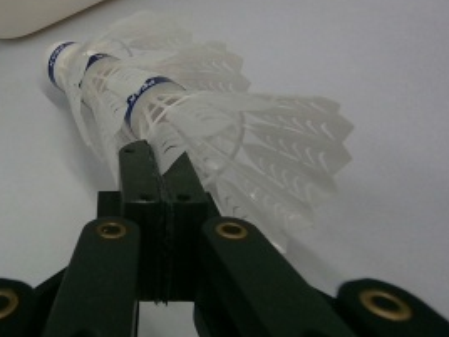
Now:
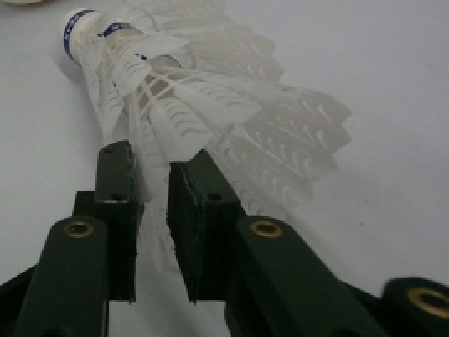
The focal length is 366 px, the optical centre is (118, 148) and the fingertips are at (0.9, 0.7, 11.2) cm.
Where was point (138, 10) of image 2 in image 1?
[116, 42]
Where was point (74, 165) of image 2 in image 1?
[62, 184]
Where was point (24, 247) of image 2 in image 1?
[10, 260]
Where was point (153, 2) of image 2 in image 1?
[129, 35]
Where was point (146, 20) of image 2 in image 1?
[123, 51]
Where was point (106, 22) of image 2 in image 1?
[88, 52]
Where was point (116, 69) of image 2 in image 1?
[102, 91]
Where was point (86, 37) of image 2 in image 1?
[70, 65]
